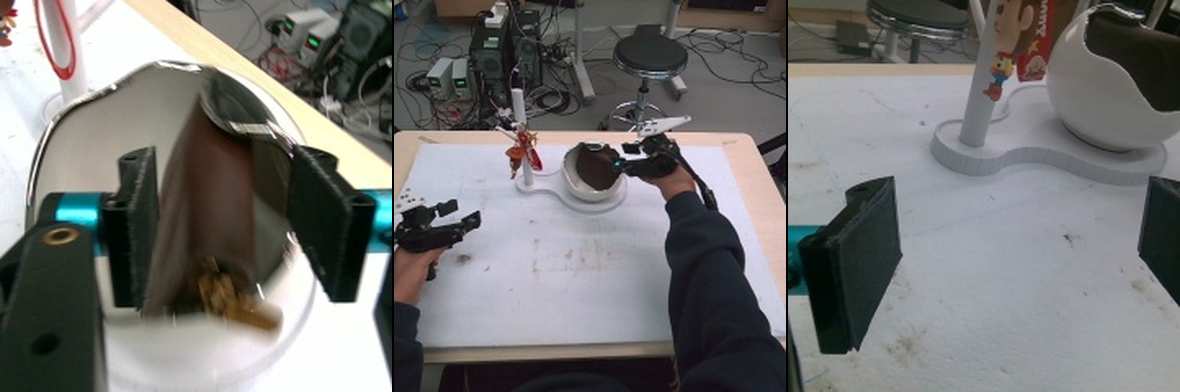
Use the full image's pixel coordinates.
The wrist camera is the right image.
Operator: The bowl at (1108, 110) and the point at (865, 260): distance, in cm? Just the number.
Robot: 24.8
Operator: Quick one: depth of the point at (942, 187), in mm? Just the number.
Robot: 244
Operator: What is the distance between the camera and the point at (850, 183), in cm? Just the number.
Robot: 22.4
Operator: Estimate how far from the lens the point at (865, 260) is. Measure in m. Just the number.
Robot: 0.080
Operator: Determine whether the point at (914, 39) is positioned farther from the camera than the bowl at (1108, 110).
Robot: yes
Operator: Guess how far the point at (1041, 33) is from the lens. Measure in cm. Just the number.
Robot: 22.1
